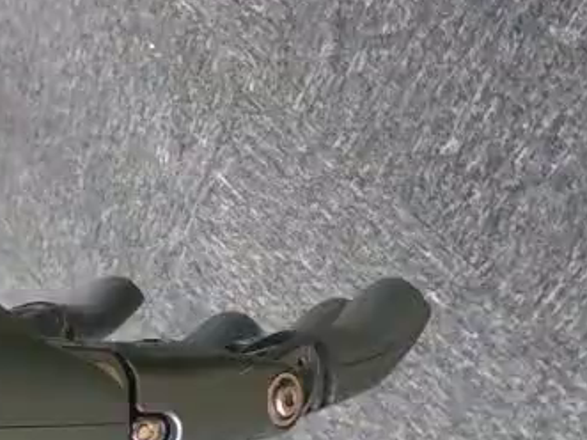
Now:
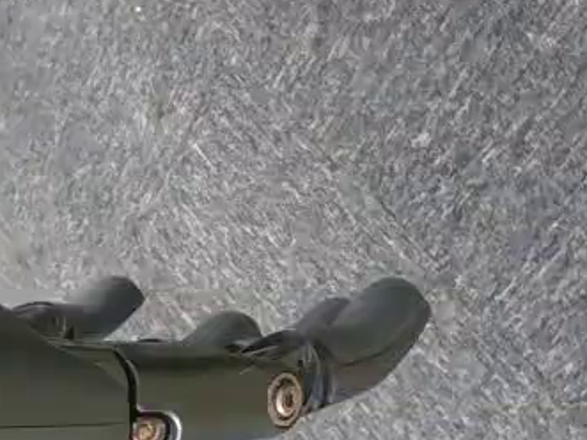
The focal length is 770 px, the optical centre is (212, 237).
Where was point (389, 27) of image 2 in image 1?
[406, 36]
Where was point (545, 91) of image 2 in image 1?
[574, 84]
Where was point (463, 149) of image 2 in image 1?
[495, 152]
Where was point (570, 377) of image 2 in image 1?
out of view
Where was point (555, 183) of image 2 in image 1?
out of view
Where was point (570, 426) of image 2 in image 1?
out of view
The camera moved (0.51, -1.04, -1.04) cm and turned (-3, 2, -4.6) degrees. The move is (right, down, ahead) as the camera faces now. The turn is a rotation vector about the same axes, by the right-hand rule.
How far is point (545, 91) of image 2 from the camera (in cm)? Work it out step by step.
Same point in image 1: (574, 84)
Lens distortion: small
Without the rotation = (574, 84) rotated by (3, -2, 4.6) degrees = (558, 73)
Parallax in y = 73 - 91 = -18 px
Pixels from centre = 73 - 237 = -164 px
Depth = (focal length · move down - pixels from centre · move ahead) / parallax = (770 · (-1.04) - (-164) · (-1.04)) / (-18) = (-800.8 - 170.56) / (-18) = -971.36 / (-18) = 54.0 cm
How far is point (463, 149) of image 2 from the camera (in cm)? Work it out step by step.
Same point in image 1: (495, 152)
Lens distortion: small
Without the rotation = (495, 152) rotated by (3, -2, 4.6) degrees = (474, 134)
Parallax in y = 134 - 149 = -15 px
Pixels from centre = 134 - 237 = -103 px
Depth = (focal length · move down - pixels from centre · move ahead) / parallax = (770 · (-1.04) - (-103) · (-1.04)) / (-15) = (-800.8 - 107.12) / (-15) = -907.92 / (-15) = 60.5 cm
